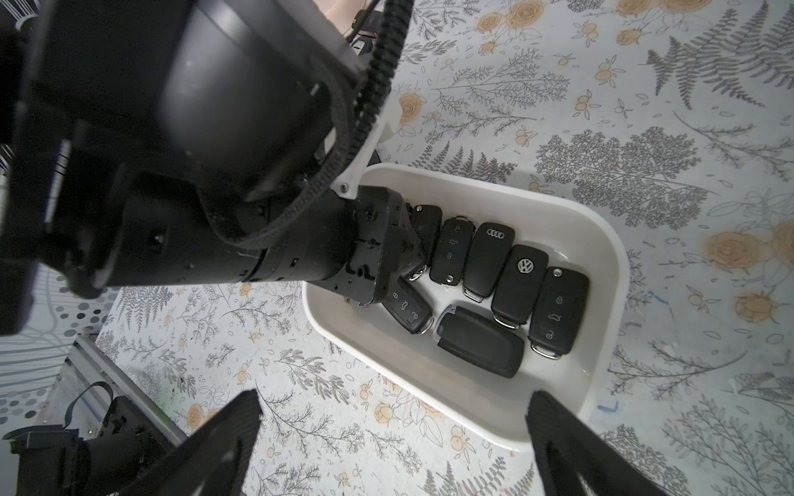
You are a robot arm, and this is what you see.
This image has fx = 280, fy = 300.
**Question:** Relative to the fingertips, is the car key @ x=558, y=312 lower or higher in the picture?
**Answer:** higher

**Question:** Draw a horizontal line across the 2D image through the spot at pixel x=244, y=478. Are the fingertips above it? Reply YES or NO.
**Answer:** YES

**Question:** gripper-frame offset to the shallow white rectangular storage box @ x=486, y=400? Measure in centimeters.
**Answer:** right by 7.7 cm; down by 12.2 cm; forward by 9.3 cm

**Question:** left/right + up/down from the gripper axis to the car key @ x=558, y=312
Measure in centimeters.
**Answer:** right by 13.2 cm; down by 5.5 cm

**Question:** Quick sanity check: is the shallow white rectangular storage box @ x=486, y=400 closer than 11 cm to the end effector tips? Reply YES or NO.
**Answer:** NO

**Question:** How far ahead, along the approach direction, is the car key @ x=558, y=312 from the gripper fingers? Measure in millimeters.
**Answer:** 117 mm

